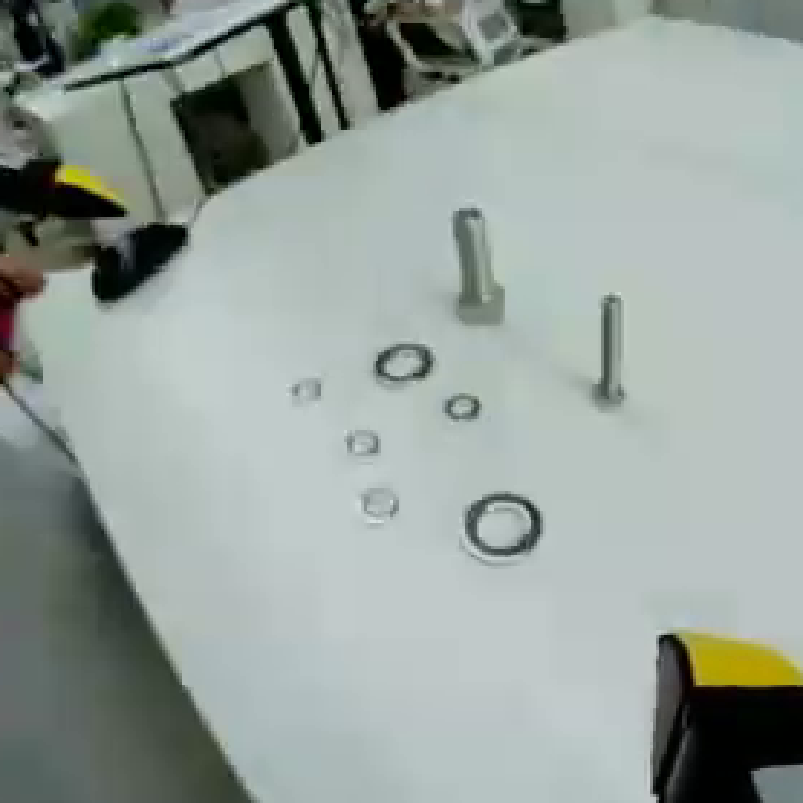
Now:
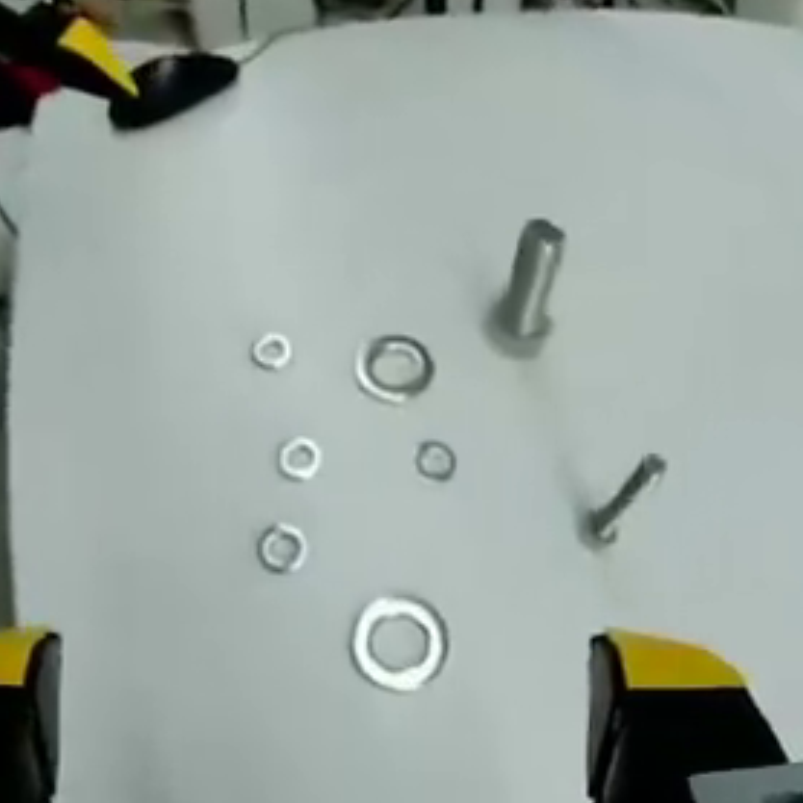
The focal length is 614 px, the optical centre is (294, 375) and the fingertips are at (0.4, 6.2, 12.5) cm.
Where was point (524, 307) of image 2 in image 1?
[478, 282]
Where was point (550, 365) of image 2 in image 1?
[514, 316]
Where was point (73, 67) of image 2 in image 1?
[76, 199]
